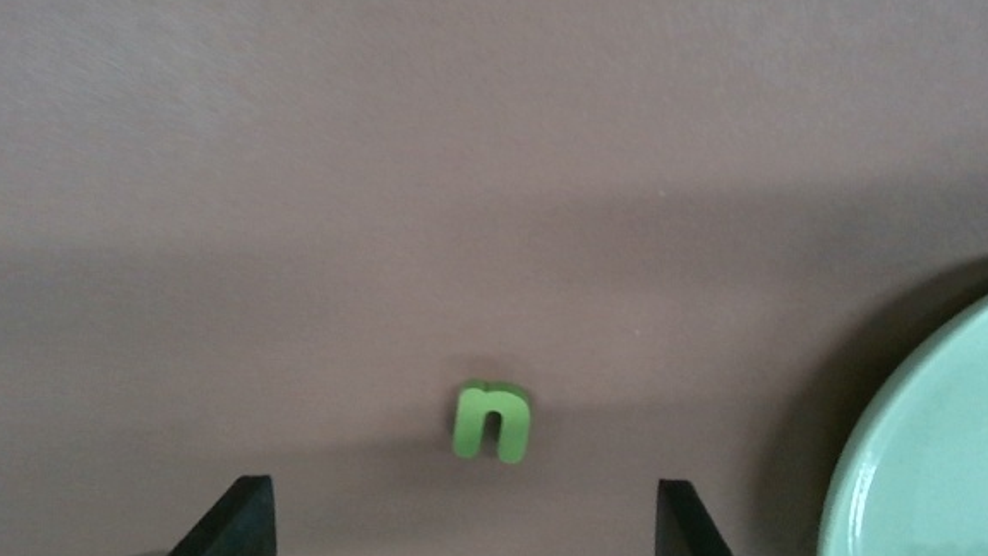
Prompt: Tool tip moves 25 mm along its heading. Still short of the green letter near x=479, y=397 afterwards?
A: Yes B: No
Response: A

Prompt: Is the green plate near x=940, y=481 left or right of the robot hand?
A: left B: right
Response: B

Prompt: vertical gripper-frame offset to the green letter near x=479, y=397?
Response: up: 17 mm

